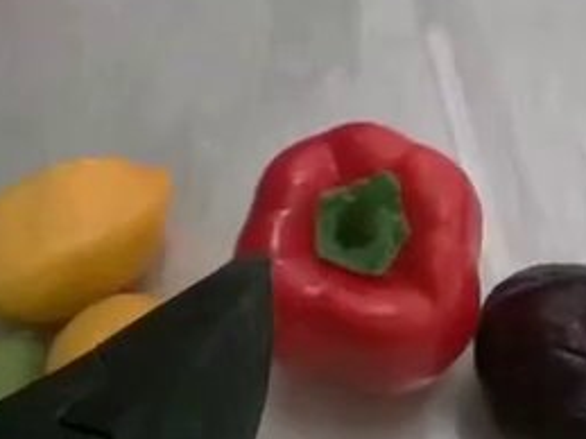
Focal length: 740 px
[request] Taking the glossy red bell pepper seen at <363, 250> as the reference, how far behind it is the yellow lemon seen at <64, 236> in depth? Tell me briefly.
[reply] Something like 1.7 inches.
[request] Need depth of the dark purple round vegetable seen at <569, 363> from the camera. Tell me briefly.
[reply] 8.0 inches.
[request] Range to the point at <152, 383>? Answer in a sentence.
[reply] I'd estimate 2.8 inches.
